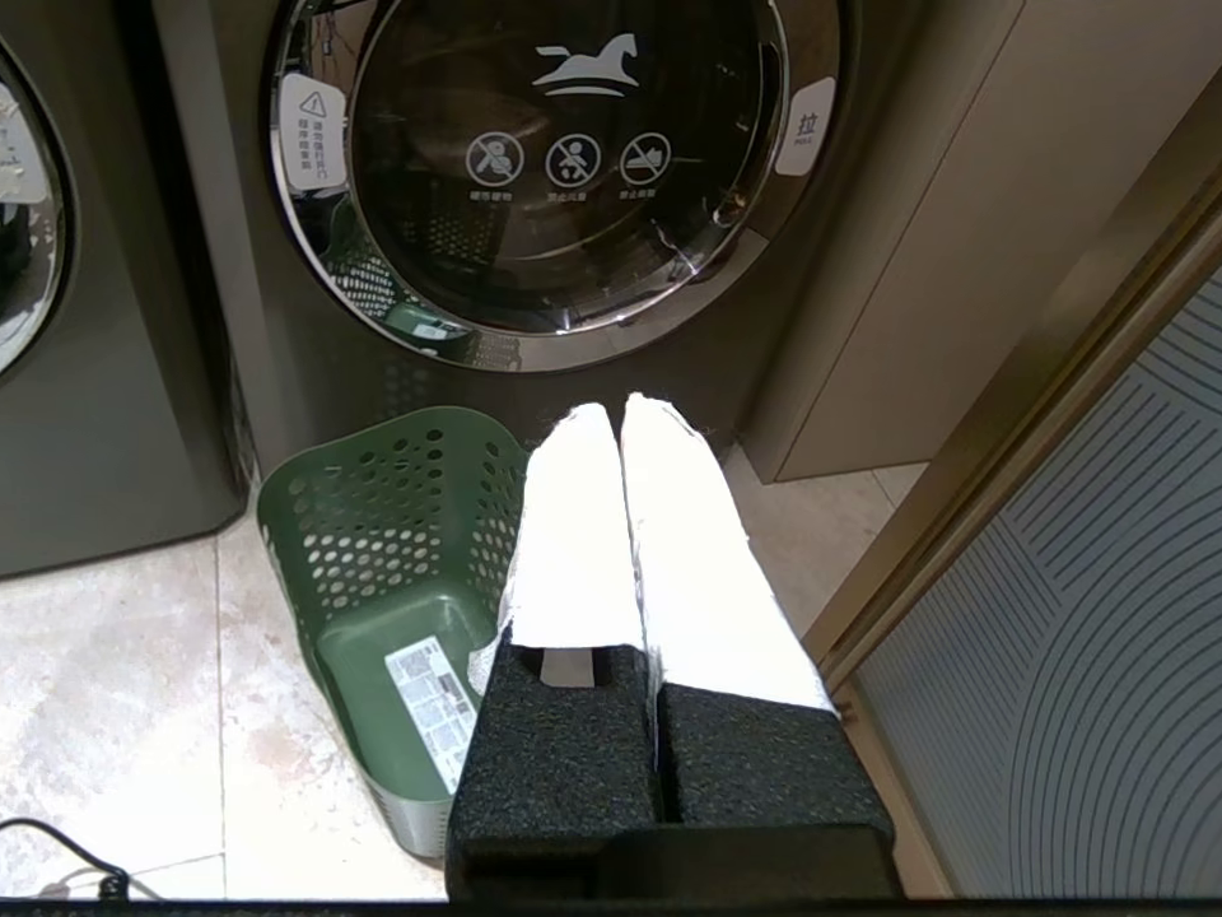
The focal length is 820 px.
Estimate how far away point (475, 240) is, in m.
0.794
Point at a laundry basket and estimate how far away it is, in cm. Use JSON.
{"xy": [390, 507], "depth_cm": 94.0}
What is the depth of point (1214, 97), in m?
0.424
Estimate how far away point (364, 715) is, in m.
0.968
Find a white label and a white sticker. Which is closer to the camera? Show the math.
White label: pixel (815, 99), depth ≈ 75.7 cm
White sticker: pixel (311, 99), depth ≈ 65.1 cm
Compare the depths: 65.1 < 75.7
Answer: white sticker
